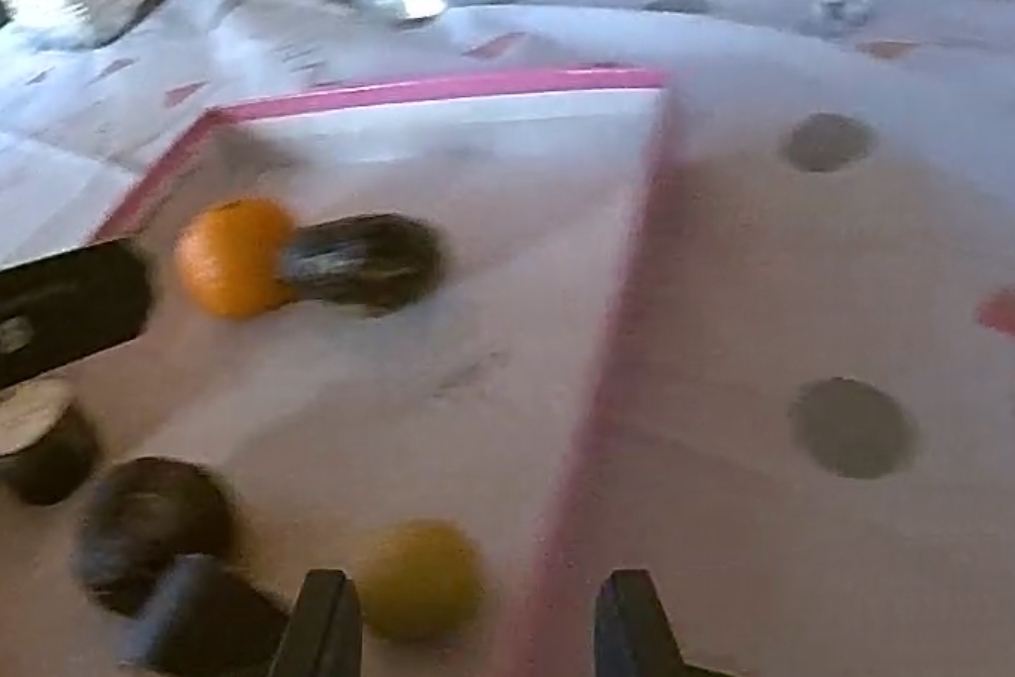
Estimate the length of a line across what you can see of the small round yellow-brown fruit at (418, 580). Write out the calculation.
Actual size ~ 2.5 cm
Endpoints: (405, 521), (432, 638)
Size in the image = sqrt((432 - 405)**2 + (638 - 521)**2) = 120 px
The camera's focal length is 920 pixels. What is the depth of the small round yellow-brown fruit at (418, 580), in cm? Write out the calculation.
Distance from the camera = focal length * actual size / size in the image = 920 * 2.5 / 120 = 19.2 cm
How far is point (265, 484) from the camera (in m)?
0.233
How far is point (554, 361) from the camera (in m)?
0.239
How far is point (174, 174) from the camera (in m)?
0.333
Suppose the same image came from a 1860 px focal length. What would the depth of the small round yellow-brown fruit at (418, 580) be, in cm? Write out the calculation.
Distance from the camera = focal length * actual size / size in the image = 1860 * 2.5 / 120 = 38.8 cm
